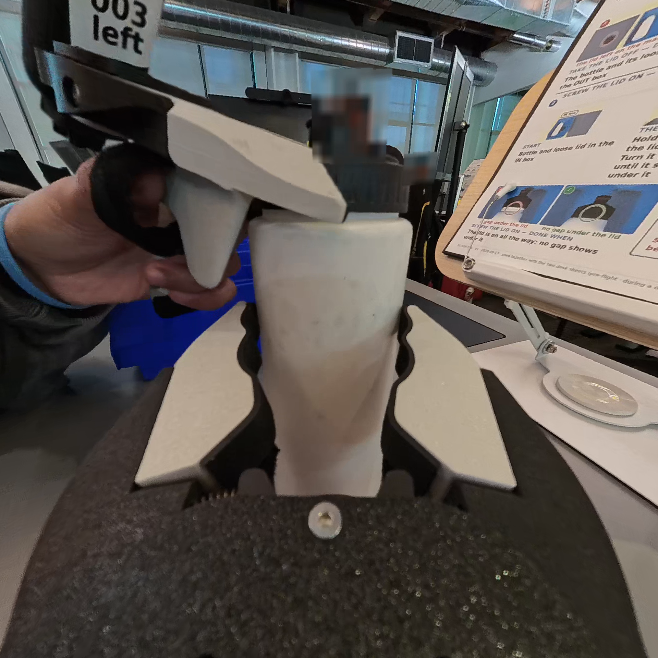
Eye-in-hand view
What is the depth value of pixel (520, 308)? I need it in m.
Approximately 0.291 metres

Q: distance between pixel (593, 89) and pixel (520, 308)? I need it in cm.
Approximately 19.6 centimetres

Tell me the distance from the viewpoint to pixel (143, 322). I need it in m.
Approximately 0.287 metres

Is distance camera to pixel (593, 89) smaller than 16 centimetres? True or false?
False

